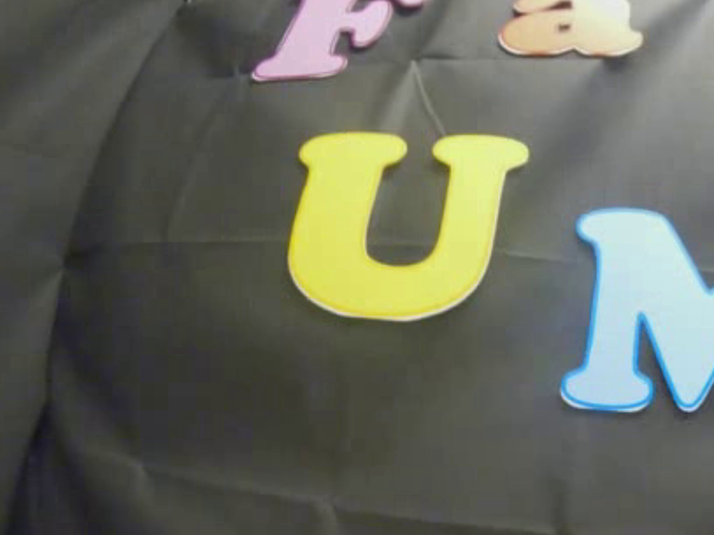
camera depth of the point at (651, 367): 0.674 m
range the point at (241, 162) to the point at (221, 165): 0.039 m
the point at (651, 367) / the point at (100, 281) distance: 0.937 m
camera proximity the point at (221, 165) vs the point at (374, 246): The point at (374, 246)
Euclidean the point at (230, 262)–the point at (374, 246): 0.236 m
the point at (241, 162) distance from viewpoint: 0.992 m
